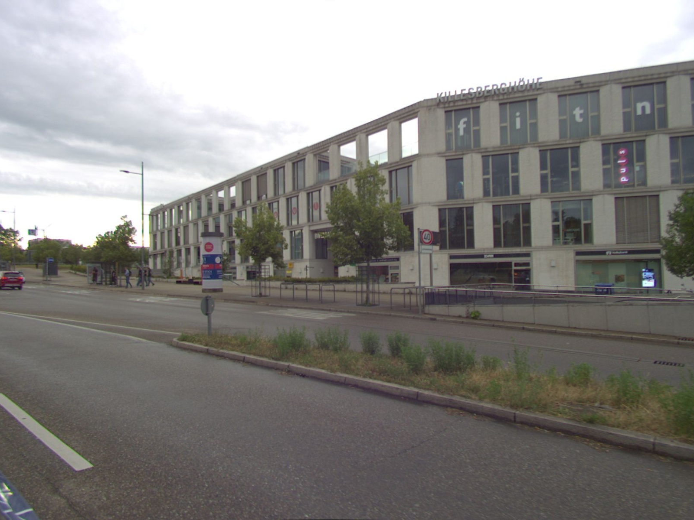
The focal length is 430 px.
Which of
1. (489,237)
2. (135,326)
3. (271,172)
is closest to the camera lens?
(135,326)

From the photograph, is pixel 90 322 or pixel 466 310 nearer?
pixel 90 322

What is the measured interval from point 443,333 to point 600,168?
27.2 m

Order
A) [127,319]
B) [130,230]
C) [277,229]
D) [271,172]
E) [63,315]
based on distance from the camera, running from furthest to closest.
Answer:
[271,172] → [130,230] → [277,229] → [63,315] → [127,319]

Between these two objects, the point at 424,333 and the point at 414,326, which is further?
the point at 414,326

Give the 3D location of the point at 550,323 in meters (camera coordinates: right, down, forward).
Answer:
(6.28, 1.93, 13.62)

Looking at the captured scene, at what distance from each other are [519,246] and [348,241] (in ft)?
66.1

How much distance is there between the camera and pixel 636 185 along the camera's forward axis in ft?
105

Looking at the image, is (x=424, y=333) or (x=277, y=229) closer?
(x=424, y=333)

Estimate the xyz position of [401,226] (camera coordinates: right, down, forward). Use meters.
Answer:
(2.52, -1.51, 20.06)

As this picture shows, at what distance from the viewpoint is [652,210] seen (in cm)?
3172

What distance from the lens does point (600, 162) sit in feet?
107

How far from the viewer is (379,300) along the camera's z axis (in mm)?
24257

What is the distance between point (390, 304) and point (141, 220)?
2381 cm

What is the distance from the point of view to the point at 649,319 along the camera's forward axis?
39.4ft

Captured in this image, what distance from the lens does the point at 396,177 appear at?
3895 centimetres

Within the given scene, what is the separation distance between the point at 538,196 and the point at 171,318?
28580mm

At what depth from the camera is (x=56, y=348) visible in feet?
26.4

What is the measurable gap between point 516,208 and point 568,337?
25.9 m

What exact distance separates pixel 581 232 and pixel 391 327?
3008 centimetres

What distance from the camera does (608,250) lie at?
32.1 m

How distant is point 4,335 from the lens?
9.76 m

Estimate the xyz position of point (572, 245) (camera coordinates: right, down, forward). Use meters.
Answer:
(16.76, -1.01, 32.81)
